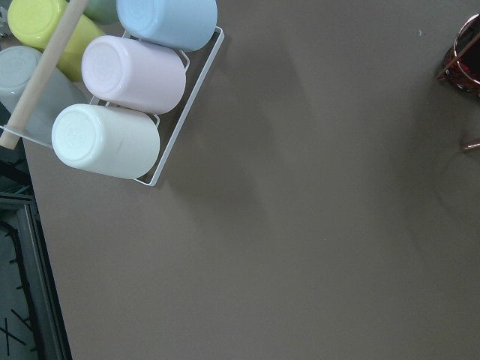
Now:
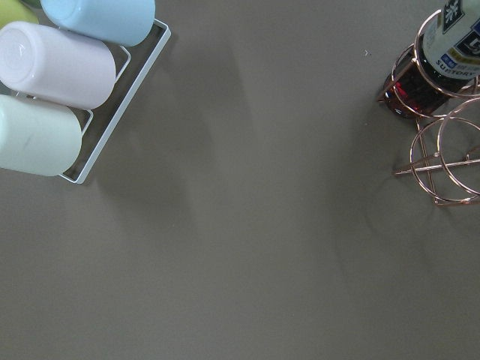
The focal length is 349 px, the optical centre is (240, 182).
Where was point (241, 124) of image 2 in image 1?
[302, 115]
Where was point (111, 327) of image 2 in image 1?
[195, 318]
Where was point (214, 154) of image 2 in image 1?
[277, 146]
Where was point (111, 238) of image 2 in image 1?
[187, 235]
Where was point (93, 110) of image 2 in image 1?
[160, 115]
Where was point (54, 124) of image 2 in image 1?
[138, 129]
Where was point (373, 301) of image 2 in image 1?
[452, 278]
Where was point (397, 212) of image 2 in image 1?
[469, 187]
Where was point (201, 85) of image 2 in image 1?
[258, 82]
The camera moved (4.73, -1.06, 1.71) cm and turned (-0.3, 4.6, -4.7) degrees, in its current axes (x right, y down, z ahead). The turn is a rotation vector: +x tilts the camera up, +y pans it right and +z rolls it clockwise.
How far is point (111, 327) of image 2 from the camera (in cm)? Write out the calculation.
In image 1: (195, 318)
Lens distortion: small
Corrected for the turn = (195, 318) rotated by (0.3, -4.6, 4.7) degrees = (155, 313)
Shift in x = 155 - 111 = 44 px
Pixels from centre = 155 - 240 = -85 px
Depth = (focal length * move right - pixels from centre * move ahead) / shift = (349 * 4.73 - (-85) * 1.71) / 44 = (1650.77 - (-145.35)) / 44 = 1796.12 / 44 = 40.8 cm
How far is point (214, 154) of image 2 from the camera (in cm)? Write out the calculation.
In image 1: (277, 146)
Lens distortion: small
Corrected for the turn = (277, 146) rotated by (0.3, -4.6, 4.7) degrees = (252, 146)
Shift in x = 252 - 214 = 38 px
Pixels from centre = 252 - 240 = 12 px
Depth = (focal length * move right - pixels from centre * move ahead) / shift = (349 * 4.73 - 12 * 1.71) / 38 = (1650.77 - 20.52) / 38 = 1630.25 / 38 = 42.9 cm
